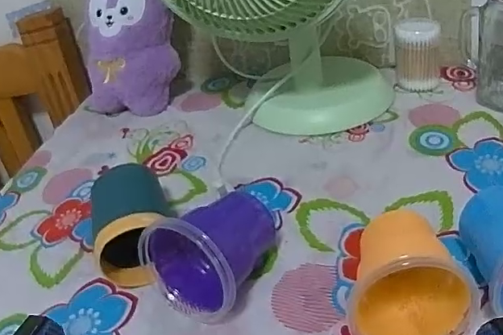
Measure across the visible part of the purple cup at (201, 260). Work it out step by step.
Physical span ≈ 9.7 cm
Opposite edges: (160, 287), (271, 216)
Apparent span = √((271 - 160)² + (287 - 216)²) = 132 px
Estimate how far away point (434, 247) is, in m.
0.27
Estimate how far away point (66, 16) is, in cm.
68.0
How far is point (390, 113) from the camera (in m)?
0.53
